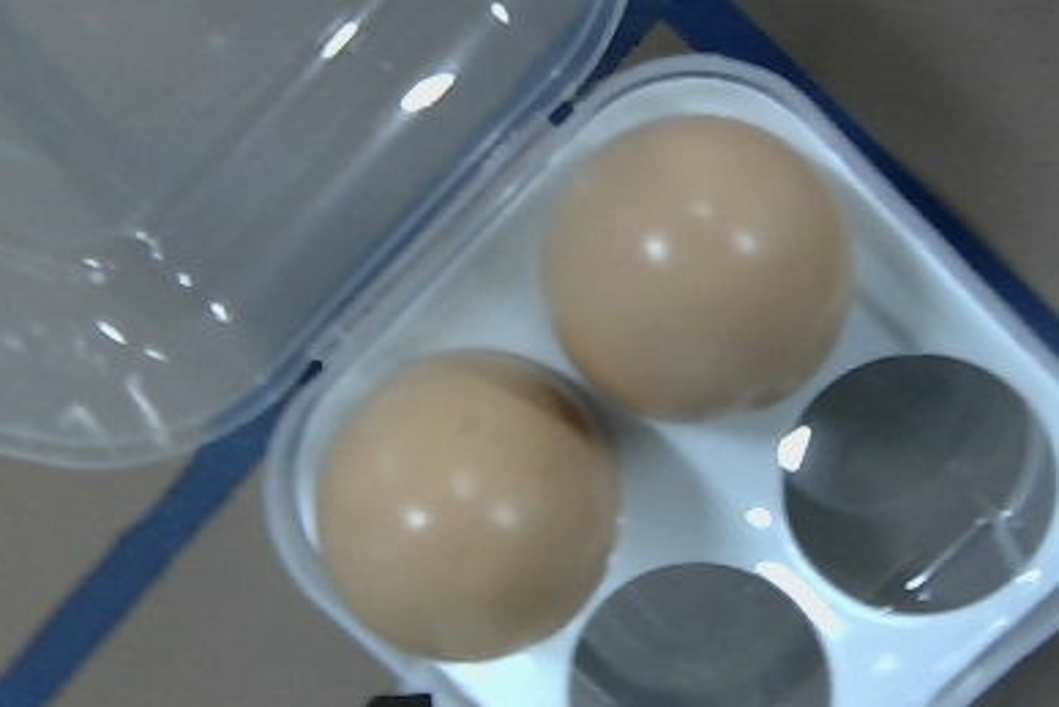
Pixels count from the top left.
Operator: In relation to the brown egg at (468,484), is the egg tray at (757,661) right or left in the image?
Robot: right
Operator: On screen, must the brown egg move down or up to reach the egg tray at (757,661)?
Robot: down
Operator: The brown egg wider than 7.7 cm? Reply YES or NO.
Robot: NO
